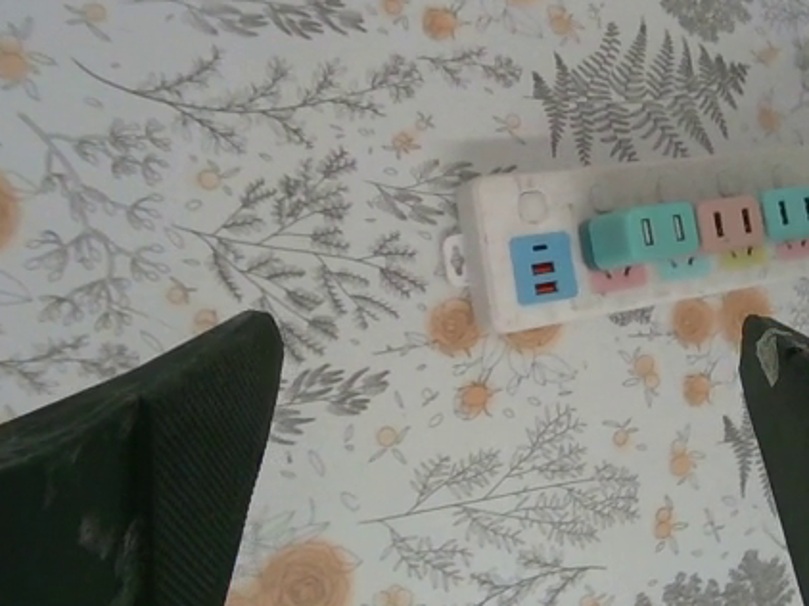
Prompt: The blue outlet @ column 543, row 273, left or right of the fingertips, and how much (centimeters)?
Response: right 1.8 cm

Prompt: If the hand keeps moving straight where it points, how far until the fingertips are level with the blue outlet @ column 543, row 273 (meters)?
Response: ~0.147 m

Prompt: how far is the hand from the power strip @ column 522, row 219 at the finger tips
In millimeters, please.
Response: ~228 mm

